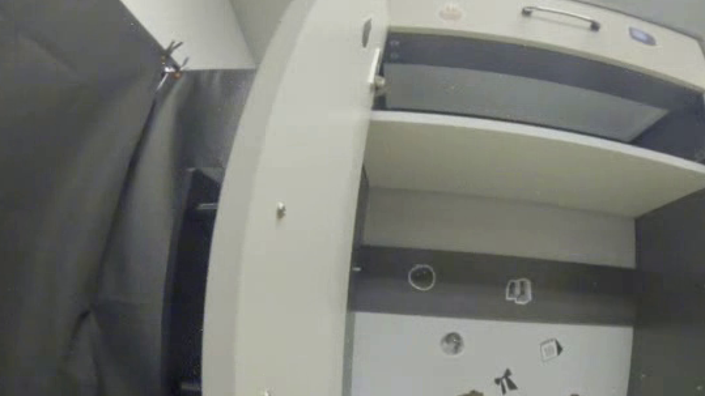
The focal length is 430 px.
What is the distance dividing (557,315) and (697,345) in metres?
0.268

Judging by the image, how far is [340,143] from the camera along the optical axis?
14.28 inches

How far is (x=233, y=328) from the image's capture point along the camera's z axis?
0.164 m

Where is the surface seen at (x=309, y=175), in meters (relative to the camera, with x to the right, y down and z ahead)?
(-0.029, -0.017, 0.278)

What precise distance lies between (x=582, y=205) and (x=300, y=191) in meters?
0.609

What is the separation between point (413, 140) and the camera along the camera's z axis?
567 mm

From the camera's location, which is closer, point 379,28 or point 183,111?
point 379,28

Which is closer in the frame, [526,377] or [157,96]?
[526,377]

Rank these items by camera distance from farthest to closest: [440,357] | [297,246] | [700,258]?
1. [440,357]
2. [700,258]
3. [297,246]

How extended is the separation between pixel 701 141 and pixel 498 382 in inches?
22.98

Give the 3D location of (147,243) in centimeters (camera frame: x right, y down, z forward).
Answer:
(-56.8, 10.3, 105.5)

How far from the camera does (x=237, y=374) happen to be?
0.527 feet

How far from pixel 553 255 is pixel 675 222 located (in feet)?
0.771

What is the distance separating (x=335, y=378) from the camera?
14.34 inches

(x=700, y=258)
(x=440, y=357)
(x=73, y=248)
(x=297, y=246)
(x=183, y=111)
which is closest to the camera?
(x=297, y=246)

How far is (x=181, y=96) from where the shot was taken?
1.318 m

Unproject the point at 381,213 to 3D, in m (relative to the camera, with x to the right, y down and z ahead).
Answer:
(0.050, 0.031, 0.732)

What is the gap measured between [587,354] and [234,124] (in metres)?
1.195

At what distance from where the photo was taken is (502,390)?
61.5 cm

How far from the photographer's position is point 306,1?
0.785 ft

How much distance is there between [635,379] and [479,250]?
0.405 meters

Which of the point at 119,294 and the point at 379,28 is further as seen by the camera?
the point at 119,294

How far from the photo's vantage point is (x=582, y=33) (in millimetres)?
538
